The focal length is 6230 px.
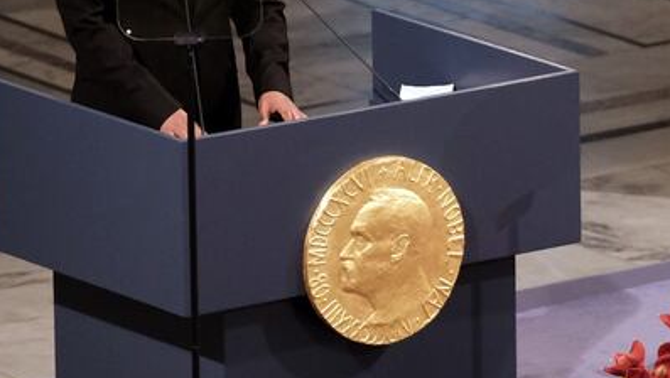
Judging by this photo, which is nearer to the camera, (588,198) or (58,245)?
(58,245)

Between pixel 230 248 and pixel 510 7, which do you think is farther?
pixel 510 7

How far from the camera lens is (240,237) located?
38.7 ft

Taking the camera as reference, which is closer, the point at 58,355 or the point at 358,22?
the point at 58,355

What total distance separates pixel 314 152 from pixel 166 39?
3.18 feet

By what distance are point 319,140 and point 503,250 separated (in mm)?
737

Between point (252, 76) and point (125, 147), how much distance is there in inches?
59.6

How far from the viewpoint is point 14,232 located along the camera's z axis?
1265 cm

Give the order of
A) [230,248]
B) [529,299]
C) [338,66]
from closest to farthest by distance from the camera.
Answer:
[230,248] → [529,299] → [338,66]

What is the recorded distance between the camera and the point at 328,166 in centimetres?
1195

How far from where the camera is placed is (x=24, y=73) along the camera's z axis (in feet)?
70.2

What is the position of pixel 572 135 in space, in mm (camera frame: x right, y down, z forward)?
(486, -109, 12722)

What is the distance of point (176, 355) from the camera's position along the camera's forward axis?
1225cm

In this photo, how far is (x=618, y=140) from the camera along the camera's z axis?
790 inches

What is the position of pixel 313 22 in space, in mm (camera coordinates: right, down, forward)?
(-80, -604, 22637)

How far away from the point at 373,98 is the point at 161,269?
1617mm

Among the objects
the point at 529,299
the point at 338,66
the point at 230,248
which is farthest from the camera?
the point at 338,66

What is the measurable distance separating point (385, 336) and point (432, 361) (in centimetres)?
40

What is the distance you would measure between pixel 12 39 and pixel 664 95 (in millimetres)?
2574

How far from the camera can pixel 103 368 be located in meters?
12.6

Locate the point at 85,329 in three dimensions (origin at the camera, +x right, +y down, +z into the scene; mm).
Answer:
(-510, 288, 12727)

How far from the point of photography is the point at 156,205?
11.8 meters

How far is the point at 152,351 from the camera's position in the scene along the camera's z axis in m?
12.4
